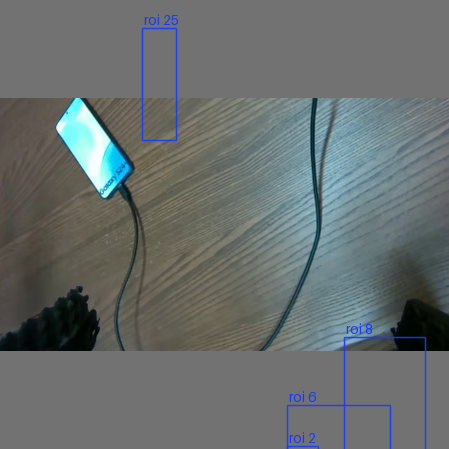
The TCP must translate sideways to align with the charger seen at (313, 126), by 7.0 cm to the right.
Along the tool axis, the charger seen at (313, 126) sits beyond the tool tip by 29.5 cm.
